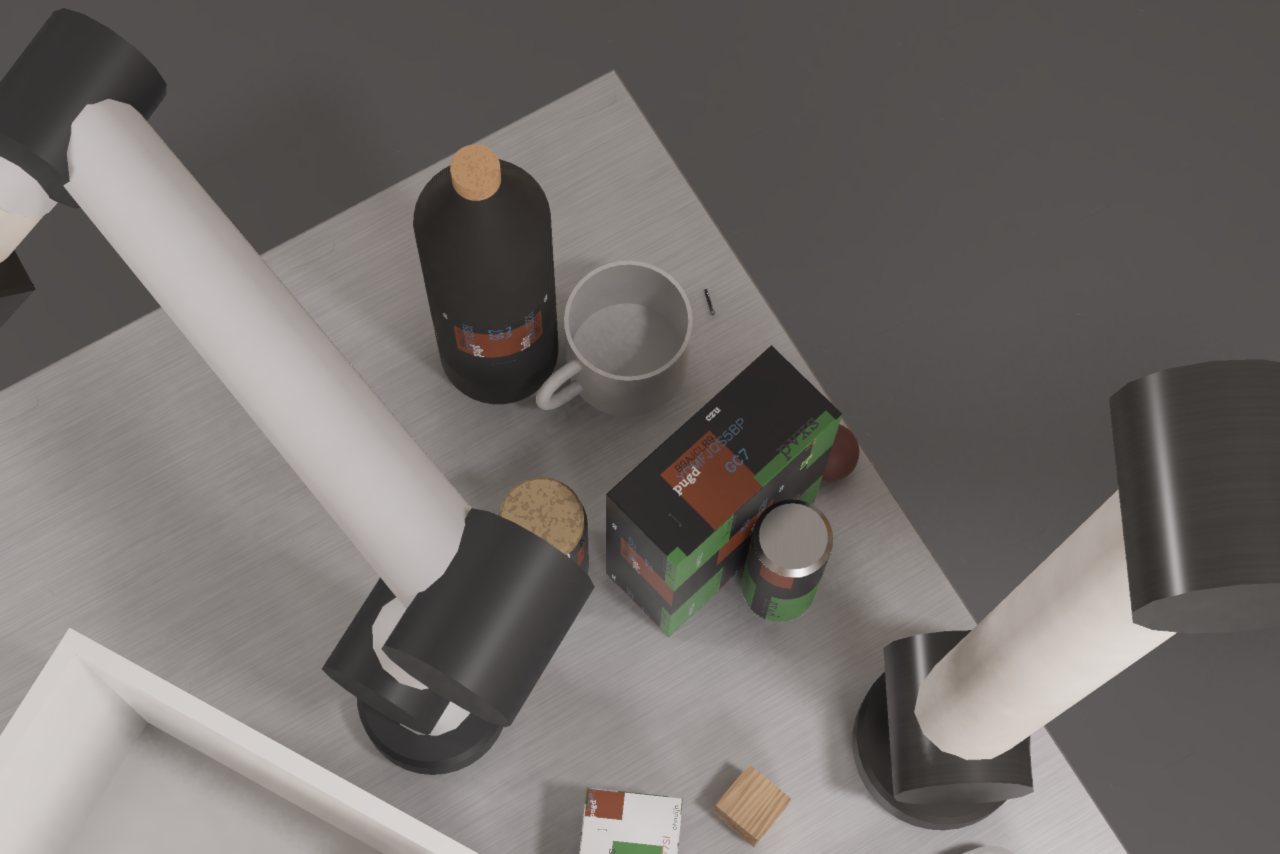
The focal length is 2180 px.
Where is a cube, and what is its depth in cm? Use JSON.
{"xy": [751, 805], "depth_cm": 146.6}
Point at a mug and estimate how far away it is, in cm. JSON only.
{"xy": [623, 341], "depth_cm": 160.6}
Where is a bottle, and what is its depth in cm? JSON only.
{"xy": [489, 275], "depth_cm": 136.8}
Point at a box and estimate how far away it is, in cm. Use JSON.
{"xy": [716, 488], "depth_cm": 136.8}
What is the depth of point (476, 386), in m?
1.562
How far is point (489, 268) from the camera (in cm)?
136.4
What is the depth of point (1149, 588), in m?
0.924
